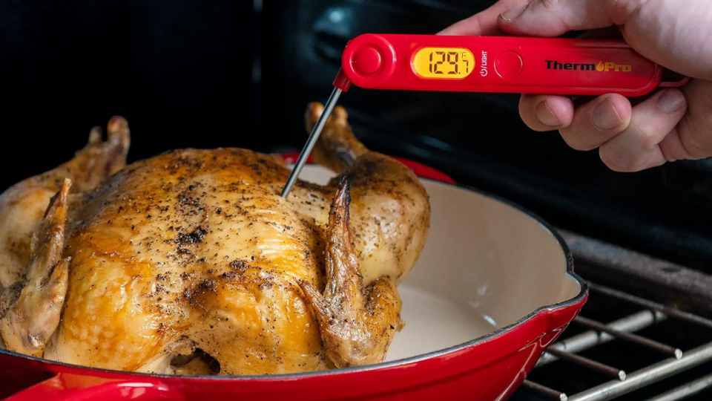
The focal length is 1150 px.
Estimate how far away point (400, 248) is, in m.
0.593
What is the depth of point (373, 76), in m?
0.539
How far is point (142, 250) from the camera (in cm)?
53.3
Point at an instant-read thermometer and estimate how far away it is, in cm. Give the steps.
Position in the image: (486, 69)
Opposite edges: (335, 81), (685, 81)
Span in pixels = 685 - 335 = 350 px
Real span ≈ 16.3 cm
Depth = focal length × real span / span in pixels = 1150 × 16.3 / 350 = 53.6 cm
